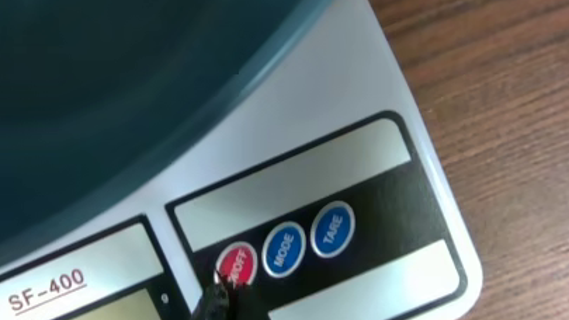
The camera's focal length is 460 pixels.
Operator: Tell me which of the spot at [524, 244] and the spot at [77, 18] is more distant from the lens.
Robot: My answer is the spot at [524, 244].
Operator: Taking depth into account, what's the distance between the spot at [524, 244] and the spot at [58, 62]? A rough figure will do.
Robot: Close to 6 inches.
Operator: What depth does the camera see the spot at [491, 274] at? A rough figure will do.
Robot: Roughly 6 inches.
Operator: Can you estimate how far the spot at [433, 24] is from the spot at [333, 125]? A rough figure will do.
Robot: About 2 inches, straight-line.
